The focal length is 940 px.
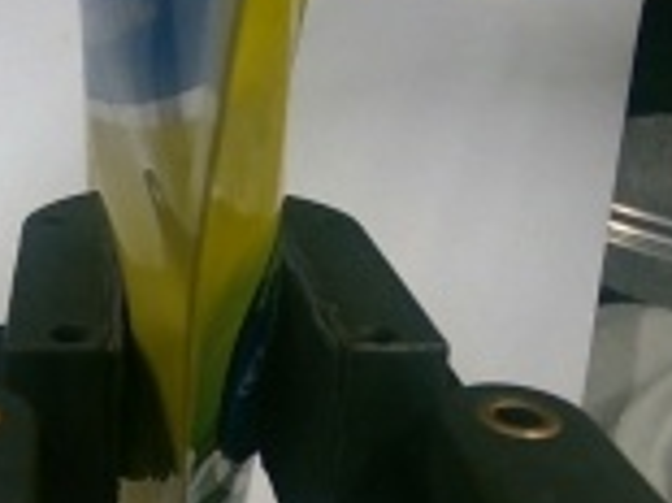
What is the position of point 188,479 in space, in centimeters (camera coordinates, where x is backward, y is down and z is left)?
(-9.0, 2.2, 1.4)

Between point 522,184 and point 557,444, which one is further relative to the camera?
point 522,184

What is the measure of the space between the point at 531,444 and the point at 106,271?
0.044m

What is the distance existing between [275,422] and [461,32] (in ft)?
1.431

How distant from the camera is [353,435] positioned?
82 mm

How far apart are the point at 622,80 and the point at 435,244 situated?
165 mm

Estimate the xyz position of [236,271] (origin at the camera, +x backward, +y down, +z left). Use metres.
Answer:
(-0.085, 0.002, 0.009)

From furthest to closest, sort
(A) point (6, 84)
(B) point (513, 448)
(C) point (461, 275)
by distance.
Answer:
(A) point (6, 84), (C) point (461, 275), (B) point (513, 448)

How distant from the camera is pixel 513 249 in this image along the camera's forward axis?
15.40 inches

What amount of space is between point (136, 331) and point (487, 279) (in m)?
0.296

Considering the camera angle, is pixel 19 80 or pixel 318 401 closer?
pixel 318 401

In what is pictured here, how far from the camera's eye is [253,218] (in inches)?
3.32

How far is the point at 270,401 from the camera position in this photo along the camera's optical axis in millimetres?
95

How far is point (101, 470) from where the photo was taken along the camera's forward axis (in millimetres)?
81

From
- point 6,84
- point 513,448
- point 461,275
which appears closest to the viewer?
point 513,448

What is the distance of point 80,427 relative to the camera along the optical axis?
0.080 m

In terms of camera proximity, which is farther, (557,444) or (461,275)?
(461,275)

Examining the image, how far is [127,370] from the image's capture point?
0.091m

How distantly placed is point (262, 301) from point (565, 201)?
343 millimetres

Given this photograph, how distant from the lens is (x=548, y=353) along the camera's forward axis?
354mm

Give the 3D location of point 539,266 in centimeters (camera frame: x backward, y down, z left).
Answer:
(-38.7, 0.7, -7.5)

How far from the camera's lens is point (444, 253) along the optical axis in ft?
1.254
